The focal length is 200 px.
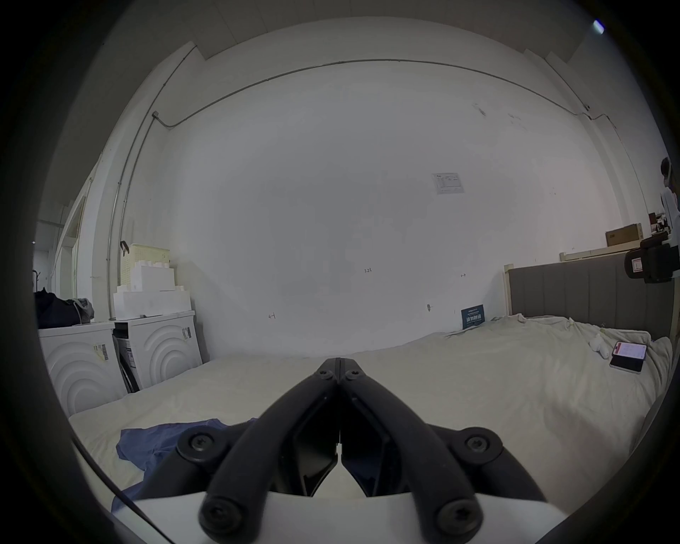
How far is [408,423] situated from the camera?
2.14 inches

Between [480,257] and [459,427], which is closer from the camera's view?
[459,427]

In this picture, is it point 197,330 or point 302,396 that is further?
point 197,330

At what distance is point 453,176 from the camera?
1.18 m

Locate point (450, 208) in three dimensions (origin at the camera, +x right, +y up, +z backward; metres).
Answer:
(0.735, 0.431, -1.173)

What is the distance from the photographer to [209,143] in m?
1.39

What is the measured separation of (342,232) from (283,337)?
766mm

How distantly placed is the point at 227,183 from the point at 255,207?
379mm

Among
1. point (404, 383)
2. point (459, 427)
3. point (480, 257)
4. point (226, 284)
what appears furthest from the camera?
point (226, 284)

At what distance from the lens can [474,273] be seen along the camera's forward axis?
113.4cm

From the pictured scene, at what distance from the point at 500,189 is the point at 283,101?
1987 mm

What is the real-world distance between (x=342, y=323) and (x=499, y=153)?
6.192 ft

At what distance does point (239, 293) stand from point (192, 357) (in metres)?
0.58

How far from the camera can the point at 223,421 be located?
439 mm

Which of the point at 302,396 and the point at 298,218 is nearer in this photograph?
the point at 302,396

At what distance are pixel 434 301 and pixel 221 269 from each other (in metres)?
1.46

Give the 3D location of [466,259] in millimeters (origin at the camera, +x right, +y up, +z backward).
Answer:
(817, 90, -1146)

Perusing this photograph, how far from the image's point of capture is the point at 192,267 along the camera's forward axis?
4.331ft

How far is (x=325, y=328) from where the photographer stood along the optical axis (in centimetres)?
119.5

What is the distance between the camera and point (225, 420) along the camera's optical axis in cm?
45.1

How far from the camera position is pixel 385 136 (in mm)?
1235

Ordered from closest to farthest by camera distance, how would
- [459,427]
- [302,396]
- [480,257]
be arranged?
[302,396] < [459,427] < [480,257]

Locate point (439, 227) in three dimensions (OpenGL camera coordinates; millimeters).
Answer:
(636, 290, -1173)
